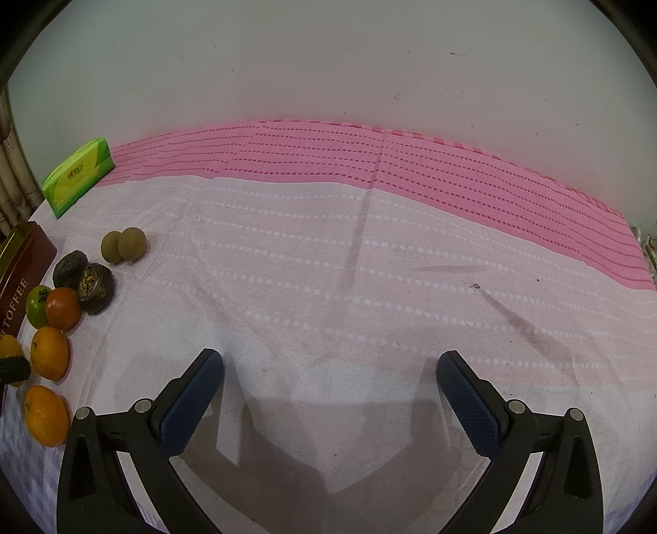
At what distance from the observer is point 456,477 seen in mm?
75

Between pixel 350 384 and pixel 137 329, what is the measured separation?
0.126m

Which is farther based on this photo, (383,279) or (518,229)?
(518,229)

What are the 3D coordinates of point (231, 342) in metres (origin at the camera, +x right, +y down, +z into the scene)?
(-0.049, 0.032, 0.116)

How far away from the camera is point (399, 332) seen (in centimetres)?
11.9

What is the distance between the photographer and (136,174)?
23.7 centimetres

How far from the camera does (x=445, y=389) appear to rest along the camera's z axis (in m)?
0.093

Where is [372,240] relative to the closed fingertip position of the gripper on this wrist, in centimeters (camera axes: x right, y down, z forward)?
(2.5, -6.0, 2.6)

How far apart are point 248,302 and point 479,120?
323 millimetres

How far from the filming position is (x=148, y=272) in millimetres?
143

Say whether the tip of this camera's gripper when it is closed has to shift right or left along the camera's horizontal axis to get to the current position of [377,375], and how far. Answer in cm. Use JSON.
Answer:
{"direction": "right", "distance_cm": 2.0}

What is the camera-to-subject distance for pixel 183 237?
162 millimetres

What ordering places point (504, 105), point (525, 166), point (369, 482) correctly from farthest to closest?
point (525, 166) → point (504, 105) → point (369, 482)

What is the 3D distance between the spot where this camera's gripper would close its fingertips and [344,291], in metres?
0.031

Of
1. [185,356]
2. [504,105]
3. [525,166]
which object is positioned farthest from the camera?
[525,166]

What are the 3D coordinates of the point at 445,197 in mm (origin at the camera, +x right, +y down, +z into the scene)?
(96, -68, 189)

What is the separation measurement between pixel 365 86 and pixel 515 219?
22.3cm

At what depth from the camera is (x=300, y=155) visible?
228 millimetres

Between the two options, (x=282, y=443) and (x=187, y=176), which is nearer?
(x=282, y=443)

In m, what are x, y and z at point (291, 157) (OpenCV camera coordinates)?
(-0.038, -0.117, 0.225)

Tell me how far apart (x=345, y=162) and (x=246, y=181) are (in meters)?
0.092

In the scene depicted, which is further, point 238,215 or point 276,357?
point 238,215

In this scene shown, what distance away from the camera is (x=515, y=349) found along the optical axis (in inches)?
4.26

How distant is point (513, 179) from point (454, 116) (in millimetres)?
103

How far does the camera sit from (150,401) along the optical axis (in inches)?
2.37

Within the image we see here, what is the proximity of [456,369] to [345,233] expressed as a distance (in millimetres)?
105

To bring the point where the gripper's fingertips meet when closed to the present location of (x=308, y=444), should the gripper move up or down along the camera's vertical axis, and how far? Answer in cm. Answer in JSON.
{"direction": "down", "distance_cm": 3.2}
